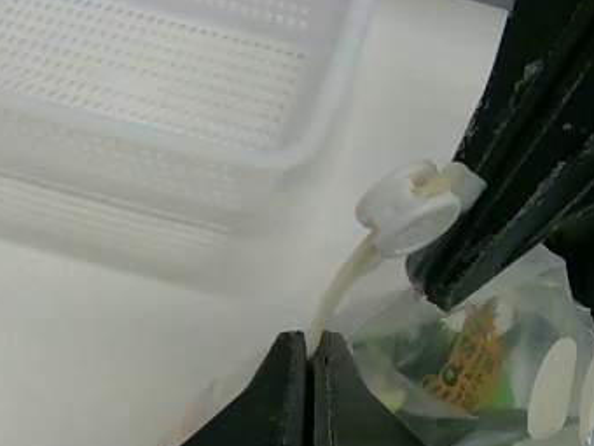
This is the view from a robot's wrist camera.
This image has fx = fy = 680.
Quick one: depth of the spot at column 95, row 172?
[A] 8.9 cm
[B] 15.5 cm
[C] 47.6 cm
[D] 27.2 cm
Answer: C
Measure the spot at column 348, row 55 to the spot at column 465, row 207, straight line.
[A] 35.2 cm
[B] 10.5 cm
[C] 19.2 cm
Answer: A
Report the depth value at the spot at column 262, row 312.
[A] 201.9 cm
[B] 44.8 cm
[C] 21.1 cm
[D] 95.1 cm
Answer: B
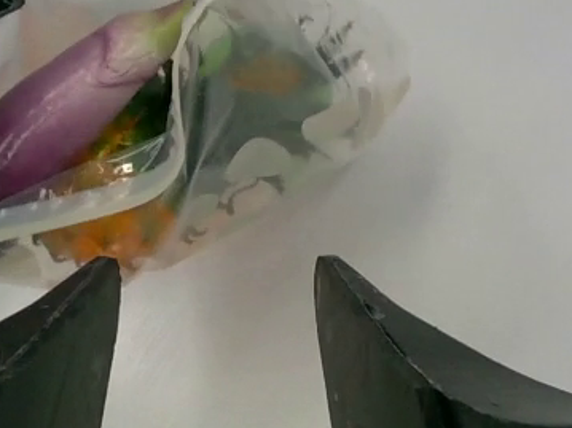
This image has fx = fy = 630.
Quick one: depth of the spot at column 133, row 191?
[A] 68.5 cm
[B] 24.8 cm
[C] 41.2 cm
[D] 14.9 cm
Answer: B
Measure the spot at column 168, row 66 to the spot at column 118, row 156, straight line.
[A] 1.9 cm
[B] 2.9 cm
[C] 4.4 cm
Answer: C
Report the depth value at the spot at column 287, row 293.
[A] 158.0 cm
[B] 43.6 cm
[C] 22.9 cm
[D] 83.0 cm
Answer: B
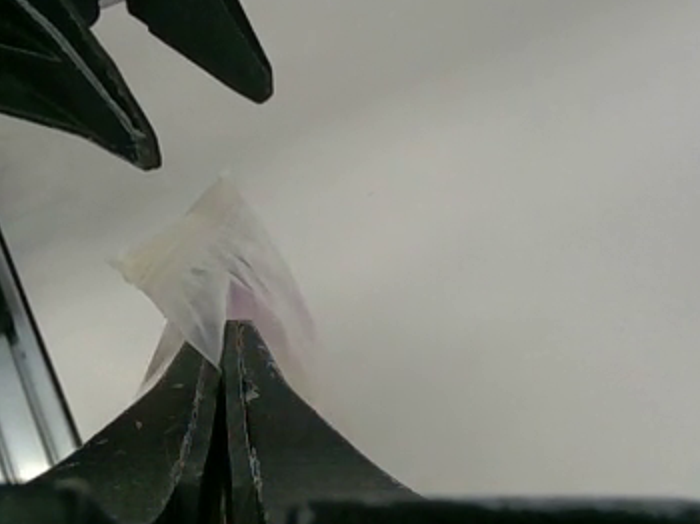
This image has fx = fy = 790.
Quick one: depth of the spot at column 501, row 369?
[A] 35.4 cm
[B] 53.7 cm
[C] 23.3 cm
Answer: B
Measure the spot at column 151, row 429 to the spot at column 139, row 371, straight line.
[A] 21.2 cm
[B] 45.6 cm
Answer: B
Report the depth value at the spot at column 495, row 379.
[A] 53.2 cm
[B] 96.6 cm
Answer: A
